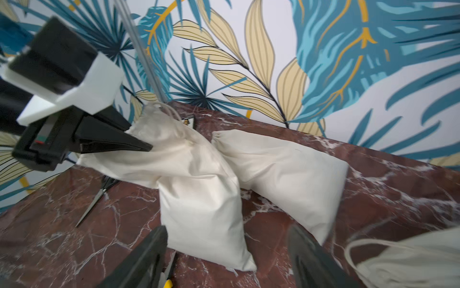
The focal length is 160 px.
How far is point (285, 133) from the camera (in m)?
0.520
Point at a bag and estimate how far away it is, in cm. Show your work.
Location: (184, 167)
Endpoints: (161, 220), (220, 155)
Size in pixels = √((220 − 161)² + (220 − 155)²) = 88 px
Physical size ≈ 13.9 cm
Depth = focal length × physical size / size in pixels = 160 × 13.9 / 88 = 25.3 cm
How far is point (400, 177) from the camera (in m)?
0.354
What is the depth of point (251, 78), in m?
0.522
